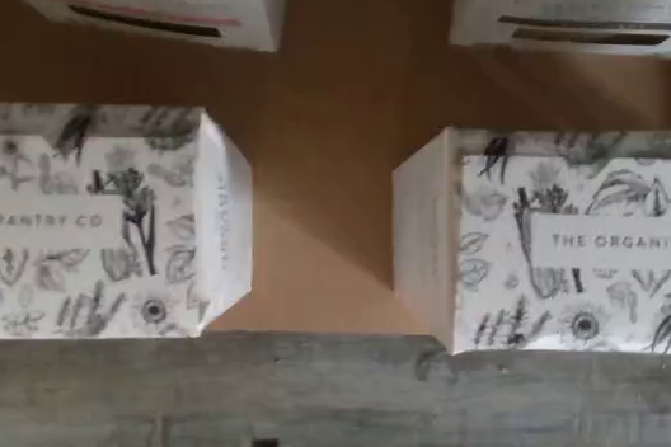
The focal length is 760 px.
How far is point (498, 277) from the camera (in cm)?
21.0
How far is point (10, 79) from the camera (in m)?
0.396
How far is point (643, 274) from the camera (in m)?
0.211
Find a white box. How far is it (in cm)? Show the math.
Location: (80, 221)
Edges: (88, 107), (88, 338)
Apparent size = 338 - 107 = 231 px
True size: about 6.3 cm
Depth = focal length * true size / apparent size = 760 * 6.3 / 231 = 20.7 cm
